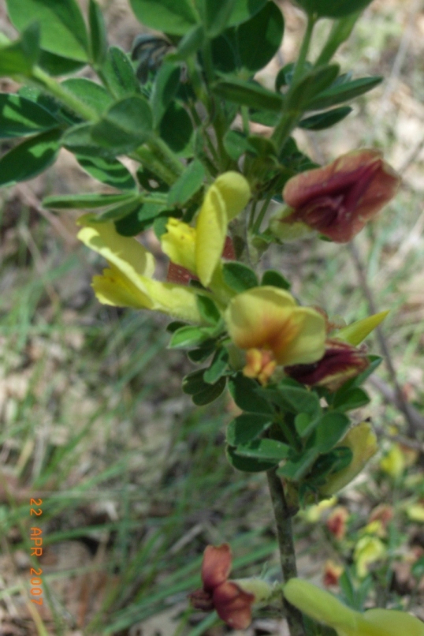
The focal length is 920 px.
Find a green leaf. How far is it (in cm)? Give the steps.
Pixel: (83, 201)
Endpoints: (42, 203), (132, 196)
Size in the image = sqrt((132 - 42)^2 + (203 - 196)^2) = 90 px
Real size: about 1.7 cm
Depth = focal length * real size / size in the image = 920 * 1.7 / 90 = 17.4 cm
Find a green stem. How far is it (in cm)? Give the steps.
Pixel: (299, 68)
Endpoints: (279, 150), (314, 14)
Size in the image = sqrt((314 - 279)^2 + (150 - 14)^2) = 140 px
Real size: about 2.5 cm
Depth = focal length * real size / size in the image = 920 * 2.5 / 140 = 16.4 cm
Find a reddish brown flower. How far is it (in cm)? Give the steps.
Pixel: (341, 193)
Endpoints: (283, 220), (395, 173)
Size in the image = sqrt((395 - 283)^2 + (220 - 173)^2) = 121 px
Real size: about 2.2 cm
Depth = focal length * real size / size in the image = 920 * 2.2 / 121 = 16.7 cm
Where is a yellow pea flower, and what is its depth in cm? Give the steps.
Pixel: (133, 274)
Endpoints: (78, 221), (201, 322)
Size in the image = sqrt((201 - 78)^2 + (322 - 221)^2) = 159 px
Real size: about 3.1 cm
Depth = focal length * real size / size in the image = 920 * 3.1 / 159 = 17.9 cm
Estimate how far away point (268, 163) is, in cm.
17.2
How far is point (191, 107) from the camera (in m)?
0.179
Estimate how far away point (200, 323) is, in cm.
17.9
